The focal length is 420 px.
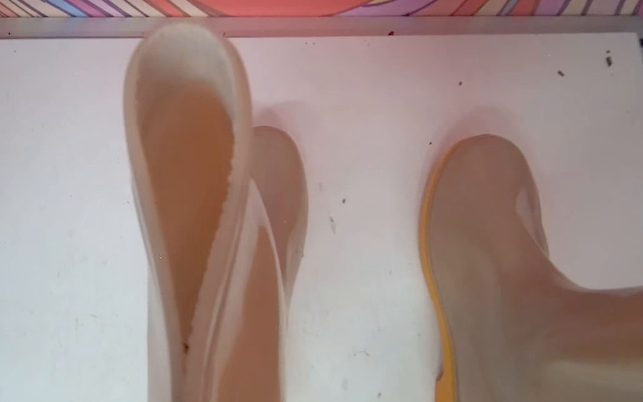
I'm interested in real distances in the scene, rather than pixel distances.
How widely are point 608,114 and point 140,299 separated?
421 millimetres

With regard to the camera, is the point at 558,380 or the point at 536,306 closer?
the point at 558,380

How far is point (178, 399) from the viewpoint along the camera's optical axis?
76mm

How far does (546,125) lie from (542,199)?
62 millimetres

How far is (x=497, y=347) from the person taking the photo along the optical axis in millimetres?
284

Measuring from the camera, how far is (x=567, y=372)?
236 millimetres

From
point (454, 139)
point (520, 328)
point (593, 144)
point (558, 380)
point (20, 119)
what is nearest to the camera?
point (558, 380)

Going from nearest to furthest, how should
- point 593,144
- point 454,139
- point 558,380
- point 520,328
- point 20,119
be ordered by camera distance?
point 558,380 < point 520,328 < point 20,119 < point 454,139 < point 593,144

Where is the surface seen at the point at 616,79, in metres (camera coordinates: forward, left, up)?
(0.457, -0.240, 0.095)

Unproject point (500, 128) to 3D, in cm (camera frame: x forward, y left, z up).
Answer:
(42.1, -14.2, 5.6)

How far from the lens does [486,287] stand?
0.311 meters

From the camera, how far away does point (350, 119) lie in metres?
0.391

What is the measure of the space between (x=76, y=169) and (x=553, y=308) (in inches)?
13.30

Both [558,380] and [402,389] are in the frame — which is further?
[402,389]

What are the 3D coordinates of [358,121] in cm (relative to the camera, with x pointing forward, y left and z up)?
(39.2, -2.6, 6.4)

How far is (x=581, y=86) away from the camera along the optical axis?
1.469 ft

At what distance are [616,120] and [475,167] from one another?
0.165m

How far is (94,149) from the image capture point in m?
0.329

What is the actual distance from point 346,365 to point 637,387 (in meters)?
0.174

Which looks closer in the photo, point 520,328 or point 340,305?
point 520,328

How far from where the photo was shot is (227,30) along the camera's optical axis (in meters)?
0.396

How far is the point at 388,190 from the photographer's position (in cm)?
38.3

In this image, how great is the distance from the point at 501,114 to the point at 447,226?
127 millimetres
